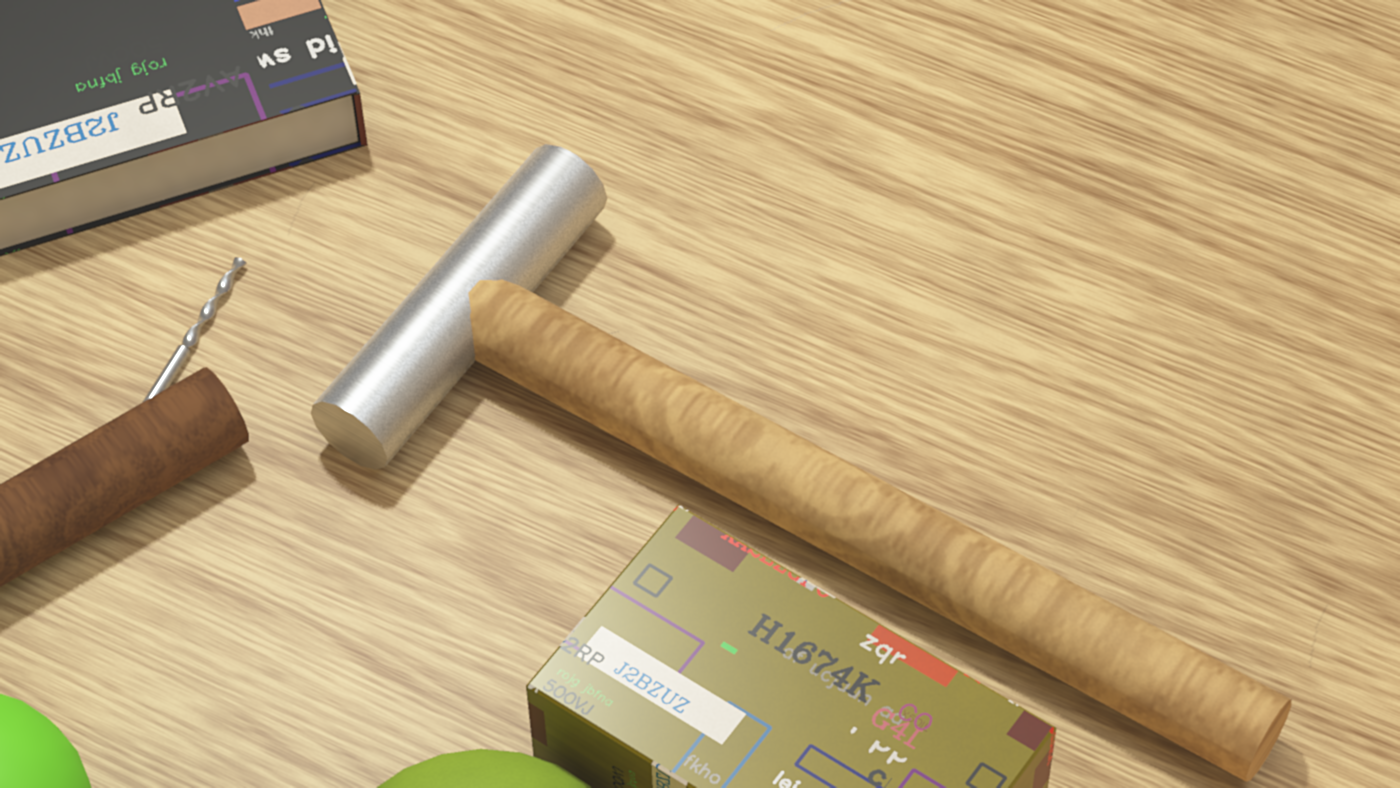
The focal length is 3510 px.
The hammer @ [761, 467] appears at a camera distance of 97.2 cm.
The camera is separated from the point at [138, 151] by 103.5 cm.
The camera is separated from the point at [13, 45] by 105.9 cm.
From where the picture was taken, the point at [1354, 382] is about 101.5 cm away.
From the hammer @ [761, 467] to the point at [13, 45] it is 27.1 cm.
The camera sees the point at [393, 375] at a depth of 98.9 cm.
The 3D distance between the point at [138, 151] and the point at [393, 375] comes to 11.3 cm.
